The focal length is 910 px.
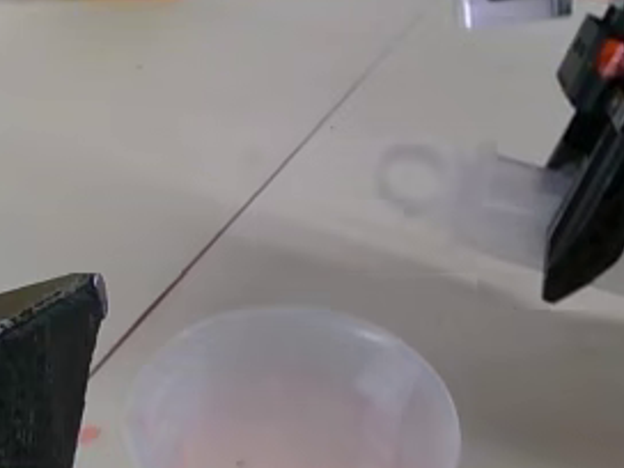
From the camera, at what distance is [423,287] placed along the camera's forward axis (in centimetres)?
36.6

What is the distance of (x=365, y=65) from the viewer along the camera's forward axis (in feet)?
1.76

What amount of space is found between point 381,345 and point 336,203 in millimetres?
202

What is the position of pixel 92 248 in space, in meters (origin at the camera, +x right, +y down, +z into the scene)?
(-0.089, 0.006, 0.369)

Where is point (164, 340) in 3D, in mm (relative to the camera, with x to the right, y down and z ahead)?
(-54, 39, 330)

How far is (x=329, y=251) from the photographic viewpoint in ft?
1.26

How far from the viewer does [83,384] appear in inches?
3.71

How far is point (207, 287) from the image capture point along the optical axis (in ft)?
1.17

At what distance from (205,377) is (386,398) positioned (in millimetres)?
44

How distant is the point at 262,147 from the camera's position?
0.45 meters

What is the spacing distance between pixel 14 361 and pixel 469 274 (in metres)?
0.31

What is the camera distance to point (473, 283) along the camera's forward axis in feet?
1.22

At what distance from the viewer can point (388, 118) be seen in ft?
1.59

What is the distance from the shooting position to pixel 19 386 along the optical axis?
77 millimetres

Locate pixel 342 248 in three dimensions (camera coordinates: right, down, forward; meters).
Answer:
(0.013, 0.007, 0.386)

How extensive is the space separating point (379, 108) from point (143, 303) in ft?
0.66
